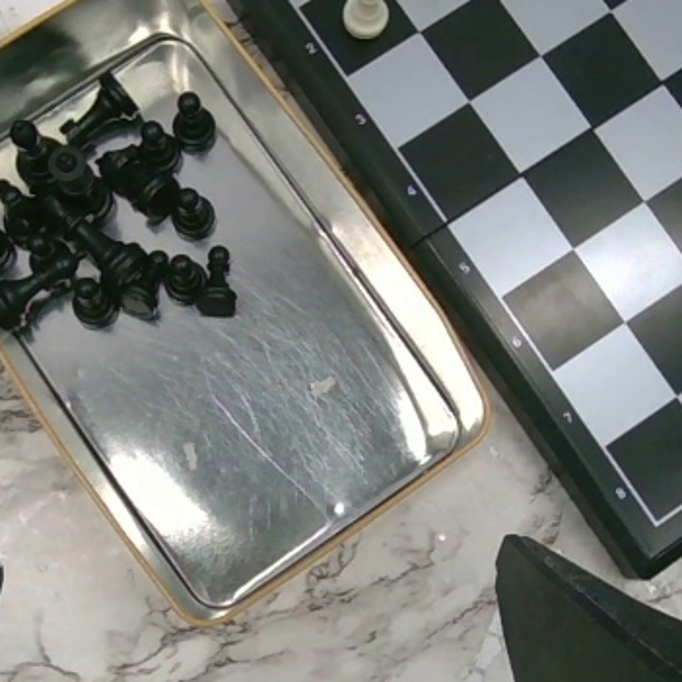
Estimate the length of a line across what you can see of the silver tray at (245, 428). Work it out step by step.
Physical size ≈ 20.0 cm
Edge pixels: (12, 35), (352, 530)
Size in pixels = √((352 − 12)² + (530 − 35)²) = 601 px
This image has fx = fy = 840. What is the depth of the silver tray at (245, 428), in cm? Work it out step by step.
Depth = focal length × physical size ÷ size in pixels = 840 × 20.0 ÷ 601 = 28.0 cm
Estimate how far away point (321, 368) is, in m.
0.306
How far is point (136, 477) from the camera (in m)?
0.301
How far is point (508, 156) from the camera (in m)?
0.300
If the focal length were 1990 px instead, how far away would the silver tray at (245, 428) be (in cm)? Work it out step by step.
Depth = focal length × physical size ÷ size in pixels = 1990 × 20.0 ÷ 601 = 66.2 cm
